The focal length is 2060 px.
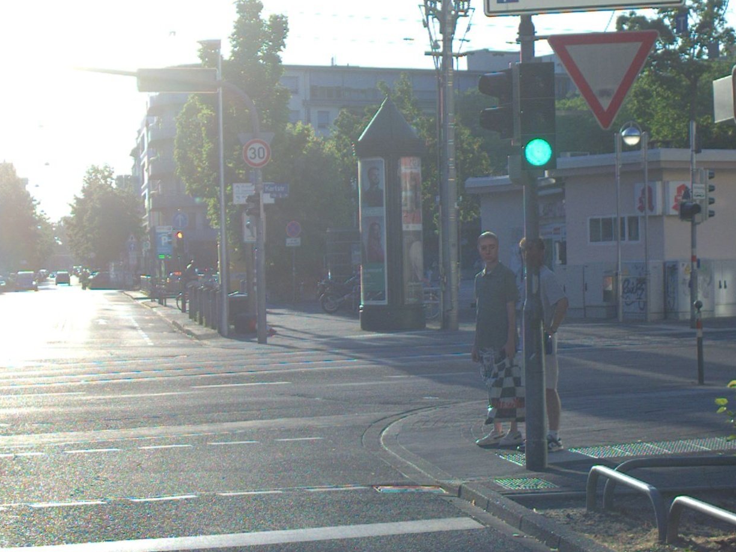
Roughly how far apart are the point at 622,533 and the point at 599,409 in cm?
922

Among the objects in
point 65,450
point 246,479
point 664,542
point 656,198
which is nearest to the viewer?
point 664,542

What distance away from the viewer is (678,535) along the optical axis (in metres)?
11.4

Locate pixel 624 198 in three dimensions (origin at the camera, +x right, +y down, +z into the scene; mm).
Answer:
(6341, -1896, 51246)

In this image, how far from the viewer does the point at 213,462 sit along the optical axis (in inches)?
660

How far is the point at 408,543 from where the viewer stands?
1182 cm

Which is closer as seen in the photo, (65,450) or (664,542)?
(664,542)

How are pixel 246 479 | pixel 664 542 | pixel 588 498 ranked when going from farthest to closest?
pixel 246 479 → pixel 588 498 → pixel 664 542

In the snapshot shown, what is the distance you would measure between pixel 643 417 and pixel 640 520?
7522mm

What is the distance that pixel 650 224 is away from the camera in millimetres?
50916

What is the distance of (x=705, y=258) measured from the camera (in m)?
49.3

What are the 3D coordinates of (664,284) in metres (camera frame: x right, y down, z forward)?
(6.87, 0.19, 48.11)

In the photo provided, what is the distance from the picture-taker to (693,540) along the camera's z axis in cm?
1140

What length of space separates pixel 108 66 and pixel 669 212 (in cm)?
1493

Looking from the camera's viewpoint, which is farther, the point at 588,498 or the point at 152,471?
the point at 152,471

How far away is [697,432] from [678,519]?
6862 millimetres

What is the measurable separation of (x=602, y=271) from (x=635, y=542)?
40050mm

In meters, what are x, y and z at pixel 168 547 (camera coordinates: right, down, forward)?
(-1.13, 1.53, 11.66)

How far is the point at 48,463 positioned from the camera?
658 inches

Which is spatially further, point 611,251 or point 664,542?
point 611,251

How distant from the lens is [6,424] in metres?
20.8

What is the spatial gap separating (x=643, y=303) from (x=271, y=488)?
3581 cm

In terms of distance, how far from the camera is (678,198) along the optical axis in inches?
1944
